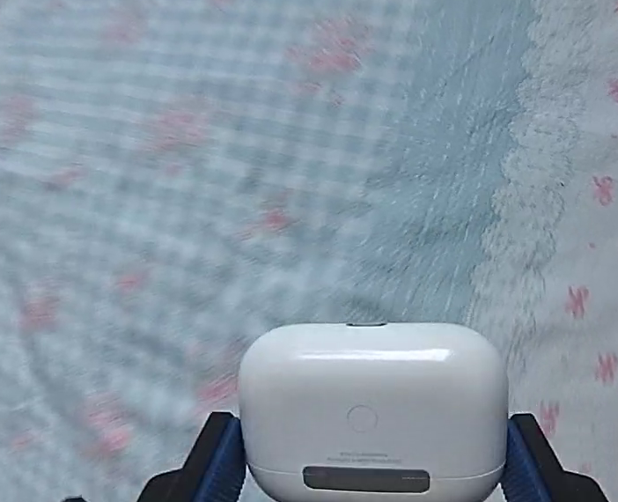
Q: What is the distance between the camera and pixel 606,50 (cm)? Roughly is fine. Tell me briefly.
A: Pixel 606,50 appears at a camera distance of 28cm.
Q: Range to pixel 214,1 (cm)? Roughly is fine. Use a full sentence.
A: From where the picture was taken, pixel 214,1 is about 37cm away.
Q: What's the camera's distance to pixel 610,39 (cm)? Roughly is fine. Tell me briefly.
A: The depth of pixel 610,39 is 28cm.
Q: How far away from the viewer does pixel 314,303 sit (cm)? Roughly is fine. Tell me briefly.
A: The camera depth at pixel 314,303 is 31cm.
Q: Compute the depth of pixel 407,141 in camera coordinates. [cm] Roughly is fine. Tell me briefly.
A: In camera coordinates, pixel 407,141 has a depth of 31cm.
Q: does the camera sit more than 5cm from pixel 217,450
A: yes
Q: What distance separates pixel 122,342 from the camera (cm)? Roughly is fine. Use a full sentence.
A: Seen from the camera, pixel 122,342 lies at a depth of 35cm.
